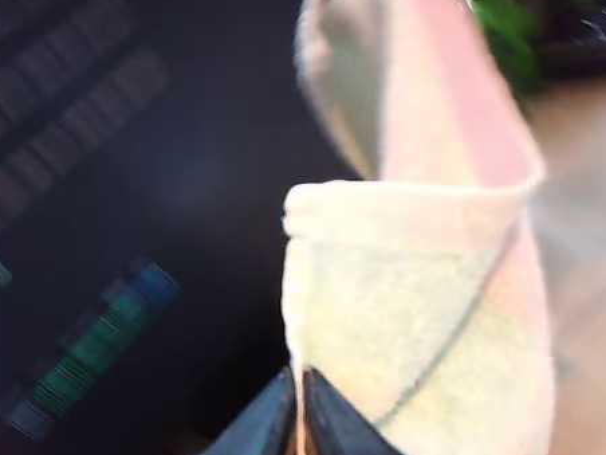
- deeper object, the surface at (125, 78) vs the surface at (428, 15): The surface at (125, 78)
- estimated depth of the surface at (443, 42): 16.1 centimeters
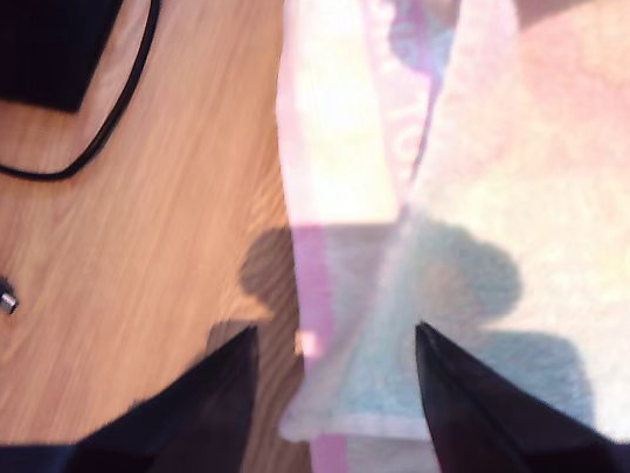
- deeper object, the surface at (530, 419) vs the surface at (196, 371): The surface at (196, 371)
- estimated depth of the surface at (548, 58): 18.2 centimeters
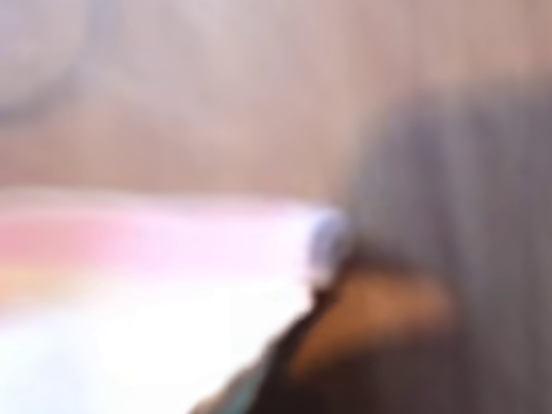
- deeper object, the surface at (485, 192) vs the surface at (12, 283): The surface at (12, 283)
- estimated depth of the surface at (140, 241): 16.7 centimeters
